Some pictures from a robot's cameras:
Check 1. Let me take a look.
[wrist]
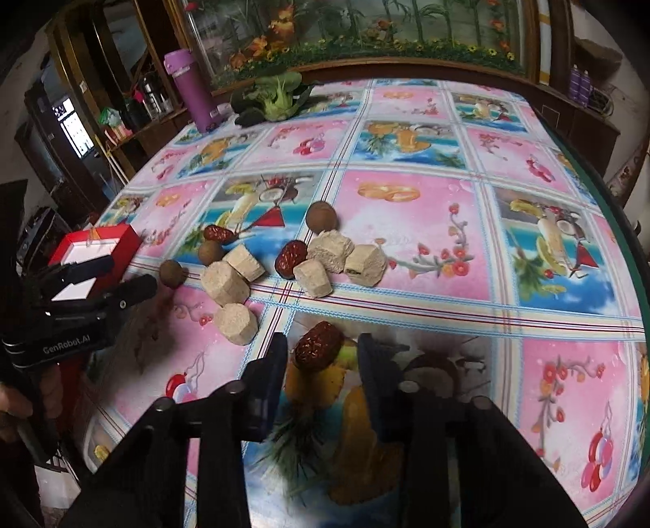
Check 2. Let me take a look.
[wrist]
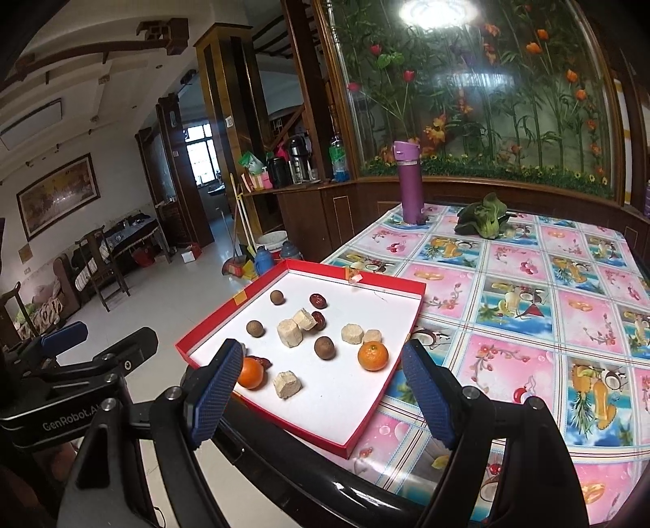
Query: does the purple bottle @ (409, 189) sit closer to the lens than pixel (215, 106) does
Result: Yes.
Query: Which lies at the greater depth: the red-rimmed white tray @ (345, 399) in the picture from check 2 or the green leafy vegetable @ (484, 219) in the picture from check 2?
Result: The green leafy vegetable.
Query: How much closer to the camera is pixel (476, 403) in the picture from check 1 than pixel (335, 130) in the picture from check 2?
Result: 145.5 centimeters.
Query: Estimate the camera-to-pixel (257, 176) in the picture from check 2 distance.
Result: 183.1 centimeters.
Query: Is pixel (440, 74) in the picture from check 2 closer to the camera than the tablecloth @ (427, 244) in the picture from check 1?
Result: No.
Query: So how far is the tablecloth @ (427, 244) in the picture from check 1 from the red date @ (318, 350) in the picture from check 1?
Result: 10.1 centimeters.
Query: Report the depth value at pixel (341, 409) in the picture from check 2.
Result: 21.1 centimeters.
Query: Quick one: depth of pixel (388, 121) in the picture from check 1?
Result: 28.5 centimeters.
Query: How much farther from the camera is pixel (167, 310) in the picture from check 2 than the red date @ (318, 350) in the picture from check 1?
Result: 180.4 centimeters.
